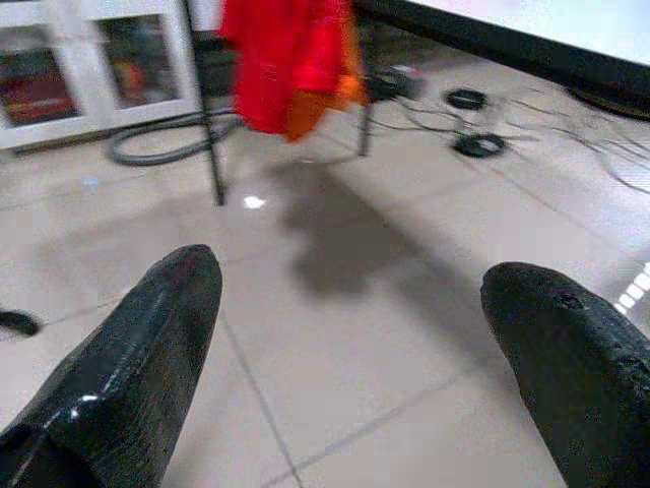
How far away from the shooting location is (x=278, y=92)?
47.8 cm

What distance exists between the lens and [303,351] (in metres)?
0.86

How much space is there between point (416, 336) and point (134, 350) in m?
0.88

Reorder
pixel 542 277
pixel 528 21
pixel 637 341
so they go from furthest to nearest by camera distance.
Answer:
pixel 528 21 → pixel 542 277 → pixel 637 341

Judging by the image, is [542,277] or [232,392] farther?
[232,392]

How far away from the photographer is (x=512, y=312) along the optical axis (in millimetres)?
89

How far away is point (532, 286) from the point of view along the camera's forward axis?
0.273 feet

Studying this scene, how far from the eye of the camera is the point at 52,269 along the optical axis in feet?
3.22

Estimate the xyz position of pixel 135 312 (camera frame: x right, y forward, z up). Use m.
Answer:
(-0.032, 0.069, -0.012)

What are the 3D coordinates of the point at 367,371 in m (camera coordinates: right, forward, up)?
(0.087, 0.834, -0.266)

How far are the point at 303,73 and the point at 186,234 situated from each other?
0.74 meters

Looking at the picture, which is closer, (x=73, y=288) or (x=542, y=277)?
(x=542, y=277)

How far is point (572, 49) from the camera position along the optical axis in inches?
10.92

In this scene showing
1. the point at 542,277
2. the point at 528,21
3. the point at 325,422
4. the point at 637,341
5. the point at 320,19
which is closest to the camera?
the point at 637,341

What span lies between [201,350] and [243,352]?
0.81 m

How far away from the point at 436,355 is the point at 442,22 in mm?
678

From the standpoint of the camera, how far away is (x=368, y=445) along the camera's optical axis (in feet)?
2.42

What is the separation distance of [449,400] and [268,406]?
351 millimetres

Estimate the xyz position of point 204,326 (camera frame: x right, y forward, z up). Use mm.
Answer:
(-25, 86, -18)

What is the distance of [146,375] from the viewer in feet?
0.20

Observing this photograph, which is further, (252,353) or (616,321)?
(252,353)

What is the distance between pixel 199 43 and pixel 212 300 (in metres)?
0.96

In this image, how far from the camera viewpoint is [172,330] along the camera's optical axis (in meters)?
0.07
